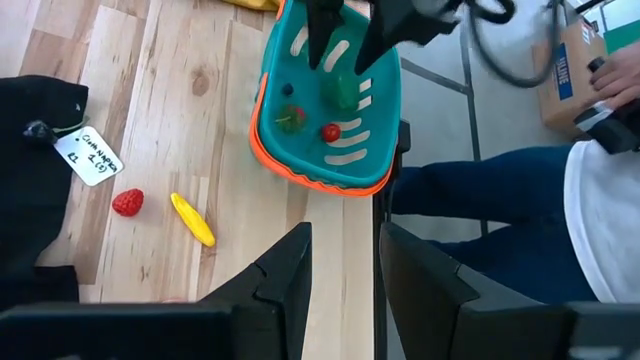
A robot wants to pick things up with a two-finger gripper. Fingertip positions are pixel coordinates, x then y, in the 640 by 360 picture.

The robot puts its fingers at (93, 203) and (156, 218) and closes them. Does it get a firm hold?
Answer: Yes

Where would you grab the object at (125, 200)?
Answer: [[100, 204], [155, 202]]

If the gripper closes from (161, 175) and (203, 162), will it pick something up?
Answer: No

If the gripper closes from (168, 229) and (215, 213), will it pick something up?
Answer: Yes

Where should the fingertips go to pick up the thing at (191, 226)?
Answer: [[175, 230], [206, 209]]

